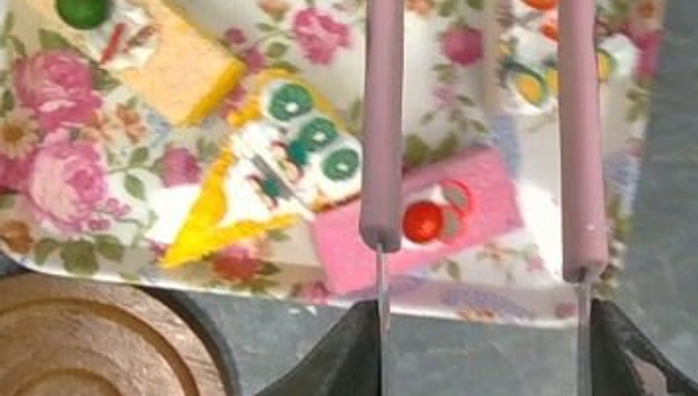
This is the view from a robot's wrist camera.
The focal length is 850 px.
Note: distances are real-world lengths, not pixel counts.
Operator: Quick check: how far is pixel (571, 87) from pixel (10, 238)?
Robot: Approx. 208 millimetres.
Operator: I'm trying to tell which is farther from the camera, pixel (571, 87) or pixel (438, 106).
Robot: Pixel (438, 106).
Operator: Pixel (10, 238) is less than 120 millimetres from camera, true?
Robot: No.
